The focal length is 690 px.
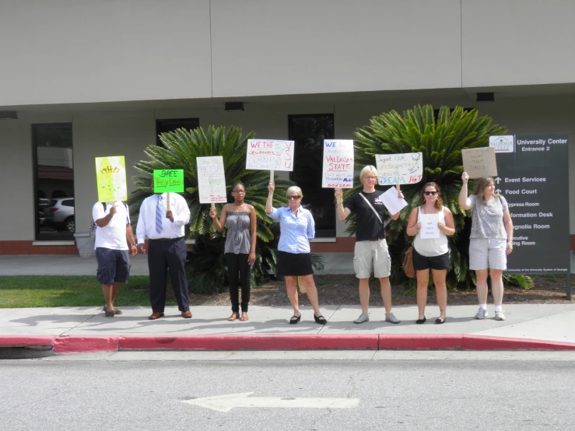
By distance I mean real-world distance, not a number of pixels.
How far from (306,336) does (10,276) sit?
747cm

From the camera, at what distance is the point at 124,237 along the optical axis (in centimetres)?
966

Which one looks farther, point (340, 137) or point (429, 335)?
point (340, 137)

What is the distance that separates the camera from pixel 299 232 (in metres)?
8.73

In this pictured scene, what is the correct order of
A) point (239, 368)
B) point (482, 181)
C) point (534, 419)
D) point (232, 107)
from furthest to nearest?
point (232, 107) > point (482, 181) > point (239, 368) > point (534, 419)

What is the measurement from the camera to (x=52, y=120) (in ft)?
54.7

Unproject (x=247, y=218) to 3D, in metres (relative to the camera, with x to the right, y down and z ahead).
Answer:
(-0.52, 0.04, 9.09)

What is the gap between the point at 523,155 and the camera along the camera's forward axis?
9750 millimetres

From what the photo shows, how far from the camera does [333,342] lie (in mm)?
8070

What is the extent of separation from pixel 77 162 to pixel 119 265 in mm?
7613

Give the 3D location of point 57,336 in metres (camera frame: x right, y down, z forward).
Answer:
(-2.84, 1.50, 8.54)

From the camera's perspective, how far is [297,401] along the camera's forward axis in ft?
19.6

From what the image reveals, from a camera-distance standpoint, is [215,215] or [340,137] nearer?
[215,215]

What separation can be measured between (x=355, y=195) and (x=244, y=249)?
5.33 ft

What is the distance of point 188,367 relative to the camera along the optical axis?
7.46m

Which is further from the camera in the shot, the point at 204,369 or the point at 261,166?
the point at 261,166

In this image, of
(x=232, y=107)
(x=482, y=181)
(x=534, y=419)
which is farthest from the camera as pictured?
(x=232, y=107)

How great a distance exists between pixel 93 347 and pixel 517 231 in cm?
595

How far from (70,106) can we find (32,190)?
9.38ft

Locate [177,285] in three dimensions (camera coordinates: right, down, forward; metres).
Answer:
(-1.50, 0.96, 9.45)

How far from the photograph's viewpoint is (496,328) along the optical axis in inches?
325

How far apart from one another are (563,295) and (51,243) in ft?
38.5

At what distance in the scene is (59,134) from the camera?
16.8m
